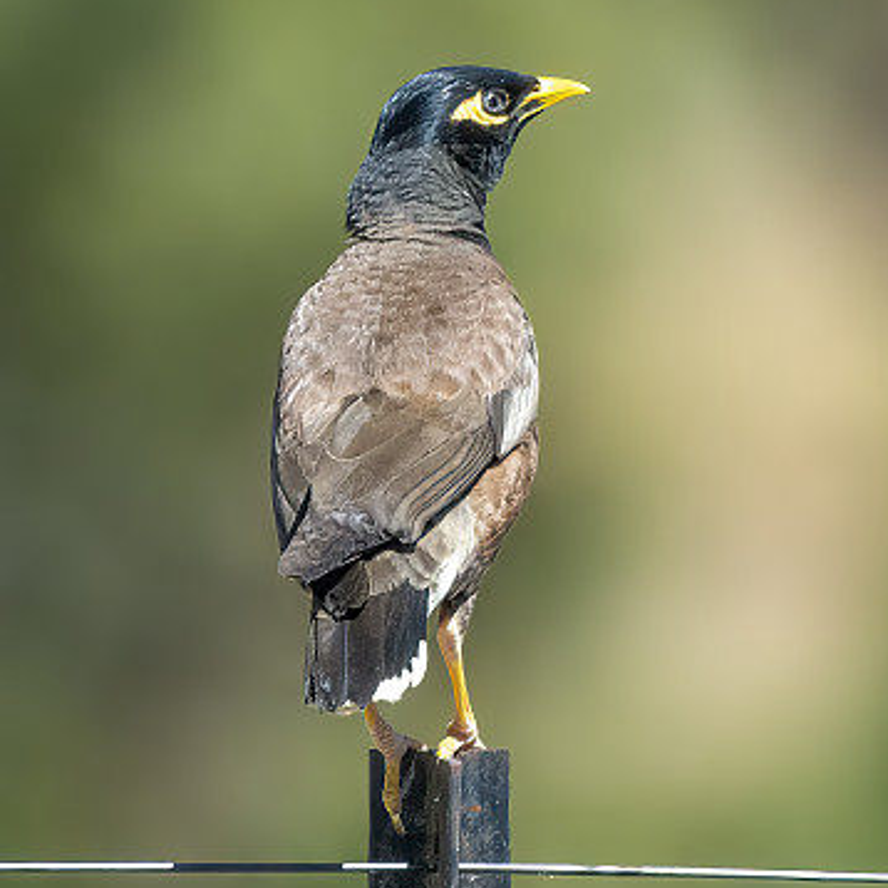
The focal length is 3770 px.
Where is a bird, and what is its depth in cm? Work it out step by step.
Location: (405, 408)
Edge pixels: (390, 817), (450, 73)
Span in pixels = sqrt((450 - 390)**2 + (817 - 73)**2) = 746 px
True span ~ 22.0 cm
Distance from the camera = focal length * true span / span in pixels = 3770 * 22.0 / 746 = 111.2 cm
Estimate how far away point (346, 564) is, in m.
1.02
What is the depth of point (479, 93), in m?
1.26
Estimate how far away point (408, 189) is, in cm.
123.8
